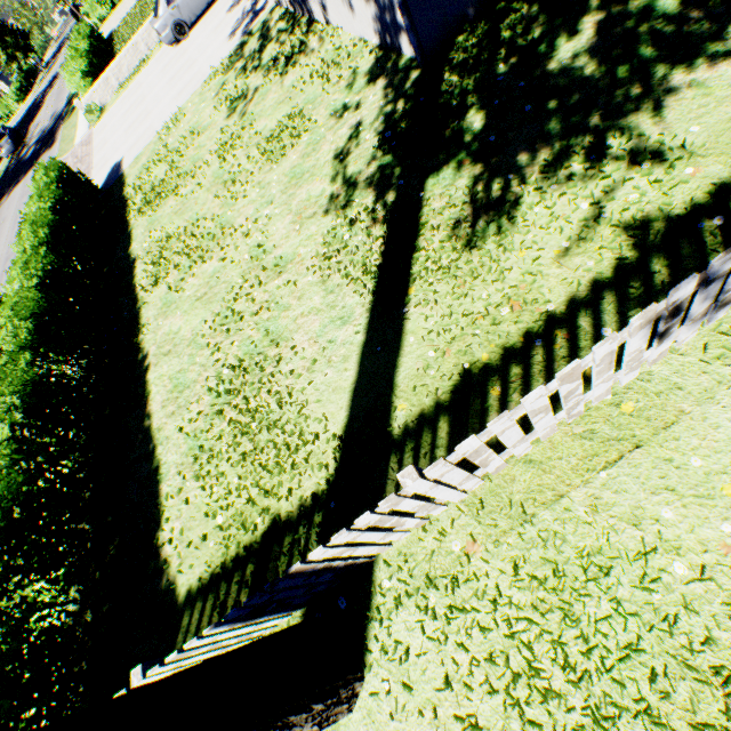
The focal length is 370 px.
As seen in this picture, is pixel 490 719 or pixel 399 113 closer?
pixel 490 719

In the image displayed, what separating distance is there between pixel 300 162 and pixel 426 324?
5.28m

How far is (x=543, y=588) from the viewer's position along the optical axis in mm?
3053

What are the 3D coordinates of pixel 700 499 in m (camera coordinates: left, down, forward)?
(-2.55, 1.02, 2.79)

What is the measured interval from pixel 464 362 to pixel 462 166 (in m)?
3.11

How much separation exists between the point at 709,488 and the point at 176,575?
6.08 metres

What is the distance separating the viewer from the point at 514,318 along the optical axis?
406cm

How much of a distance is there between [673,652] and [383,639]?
7.50 ft

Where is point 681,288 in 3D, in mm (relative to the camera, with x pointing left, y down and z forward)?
(-1926, -470, 2229)

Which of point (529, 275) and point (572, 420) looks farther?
point (529, 275)

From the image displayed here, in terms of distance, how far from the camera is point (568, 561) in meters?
3.04

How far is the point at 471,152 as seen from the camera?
534 cm

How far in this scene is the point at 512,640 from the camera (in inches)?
116

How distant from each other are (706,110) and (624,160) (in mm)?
850

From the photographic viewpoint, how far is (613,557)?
9.41 ft

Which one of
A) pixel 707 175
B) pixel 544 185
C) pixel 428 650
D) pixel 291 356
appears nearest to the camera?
pixel 428 650

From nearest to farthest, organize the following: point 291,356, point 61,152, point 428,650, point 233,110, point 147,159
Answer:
1. point 428,650
2. point 291,356
3. point 233,110
4. point 147,159
5. point 61,152

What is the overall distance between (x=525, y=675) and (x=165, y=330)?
320 inches

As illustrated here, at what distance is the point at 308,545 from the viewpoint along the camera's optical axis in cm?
427

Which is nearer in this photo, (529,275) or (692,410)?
(692,410)

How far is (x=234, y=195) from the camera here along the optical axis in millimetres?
8570

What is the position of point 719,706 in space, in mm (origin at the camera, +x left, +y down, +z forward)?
(-2303, 2221, 2381)

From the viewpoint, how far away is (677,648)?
2562mm
